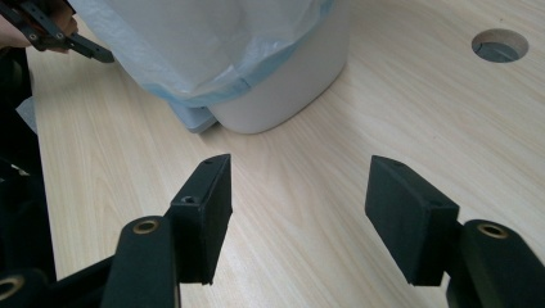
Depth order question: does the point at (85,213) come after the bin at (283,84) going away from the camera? yes
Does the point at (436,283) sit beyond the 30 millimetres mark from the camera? yes
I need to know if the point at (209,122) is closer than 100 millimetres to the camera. no
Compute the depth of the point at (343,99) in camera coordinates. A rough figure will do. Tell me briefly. Depth: 303 millimetres.
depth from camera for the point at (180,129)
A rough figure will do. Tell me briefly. The camera is 337 millimetres from the point at (180,129).
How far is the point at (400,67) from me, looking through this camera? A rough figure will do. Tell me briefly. The depth is 305 millimetres.
